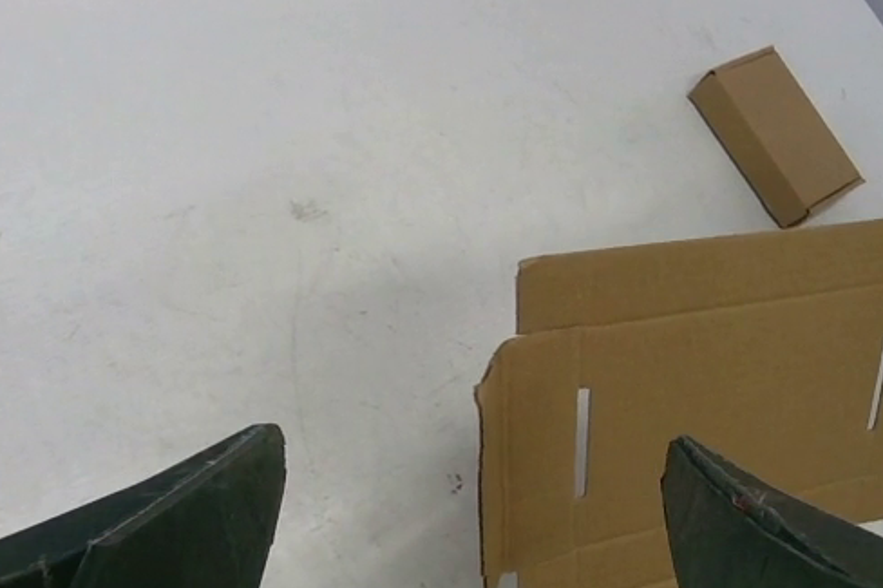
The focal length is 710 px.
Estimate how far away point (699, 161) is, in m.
0.531
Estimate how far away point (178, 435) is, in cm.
34.0
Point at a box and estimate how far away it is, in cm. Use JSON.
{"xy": [753, 104], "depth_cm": 53.1}
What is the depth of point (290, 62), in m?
0.425
